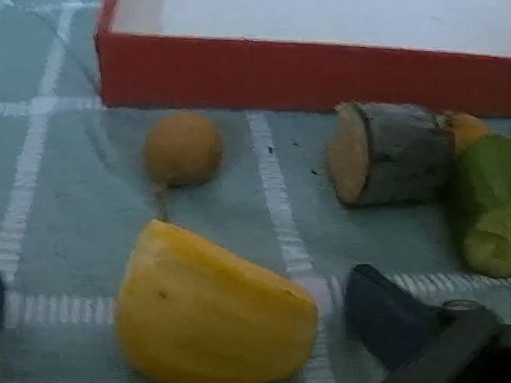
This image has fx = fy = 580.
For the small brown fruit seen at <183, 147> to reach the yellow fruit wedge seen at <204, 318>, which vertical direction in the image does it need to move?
Down.
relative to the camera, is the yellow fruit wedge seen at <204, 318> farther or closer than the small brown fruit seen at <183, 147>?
Closer.
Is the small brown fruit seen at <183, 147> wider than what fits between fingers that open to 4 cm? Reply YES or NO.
NO.
